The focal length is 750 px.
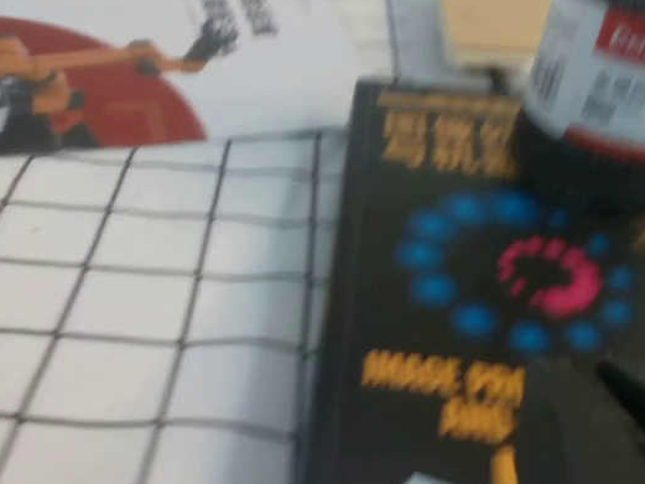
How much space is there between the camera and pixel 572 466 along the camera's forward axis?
0.258 feet

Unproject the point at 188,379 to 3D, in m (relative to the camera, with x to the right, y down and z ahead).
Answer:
(-0.049, 0.051, 0.275)

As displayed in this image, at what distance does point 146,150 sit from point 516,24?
24.3cm

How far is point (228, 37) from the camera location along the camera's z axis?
0.489 m

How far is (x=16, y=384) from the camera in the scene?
268 millimetres

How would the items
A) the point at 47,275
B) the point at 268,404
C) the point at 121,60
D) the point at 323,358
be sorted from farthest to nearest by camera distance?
the point at 121,60 → the point at 47,275 → the point at 268,404 → the point at 323,358

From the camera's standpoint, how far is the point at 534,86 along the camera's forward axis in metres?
0.320

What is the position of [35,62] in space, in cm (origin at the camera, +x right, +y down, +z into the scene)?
(-17.1, -10.7, 44.9)

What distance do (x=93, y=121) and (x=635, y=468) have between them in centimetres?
37.2

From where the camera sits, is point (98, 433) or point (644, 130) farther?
point (644, 130)

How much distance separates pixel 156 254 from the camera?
32.8 cm

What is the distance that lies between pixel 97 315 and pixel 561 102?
0.203 m

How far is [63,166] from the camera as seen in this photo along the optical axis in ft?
1.226

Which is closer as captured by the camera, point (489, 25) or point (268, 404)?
point (268, 404)

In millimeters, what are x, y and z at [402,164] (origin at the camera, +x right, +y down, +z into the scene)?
(36, -35, 336)

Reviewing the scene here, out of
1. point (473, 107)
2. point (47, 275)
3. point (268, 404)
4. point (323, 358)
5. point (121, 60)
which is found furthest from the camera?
point (121, 60)

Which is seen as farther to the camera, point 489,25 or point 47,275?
point 489,25

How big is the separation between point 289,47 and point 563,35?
224 mm

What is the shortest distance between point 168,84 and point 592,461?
397mm

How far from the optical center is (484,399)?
235 mm

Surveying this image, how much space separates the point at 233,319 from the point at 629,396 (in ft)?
0.708

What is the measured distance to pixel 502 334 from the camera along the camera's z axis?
0.258m

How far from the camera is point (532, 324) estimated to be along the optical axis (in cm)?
26.3
